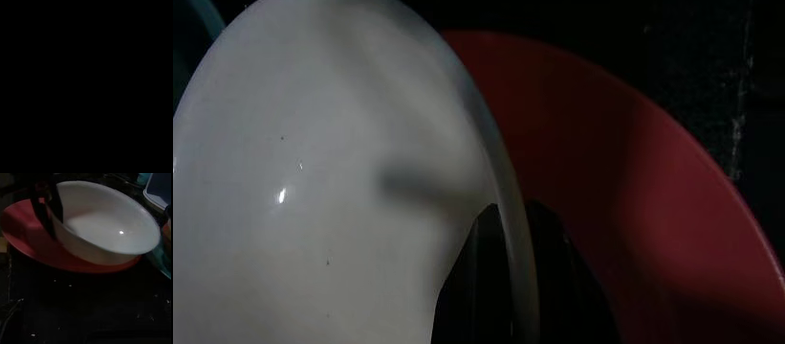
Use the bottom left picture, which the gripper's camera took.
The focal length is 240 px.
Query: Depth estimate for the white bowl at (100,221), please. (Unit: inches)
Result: 15.6 in
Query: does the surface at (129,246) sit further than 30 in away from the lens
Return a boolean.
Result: false
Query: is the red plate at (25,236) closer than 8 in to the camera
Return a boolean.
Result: false
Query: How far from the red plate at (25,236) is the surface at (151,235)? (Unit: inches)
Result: 7.0 in
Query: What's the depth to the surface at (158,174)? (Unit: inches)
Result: 24.3 in
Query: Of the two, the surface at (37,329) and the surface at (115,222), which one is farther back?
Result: the surface at (115,222)
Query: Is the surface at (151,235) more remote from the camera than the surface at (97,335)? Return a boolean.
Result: true
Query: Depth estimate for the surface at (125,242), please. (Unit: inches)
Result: 14.7 in
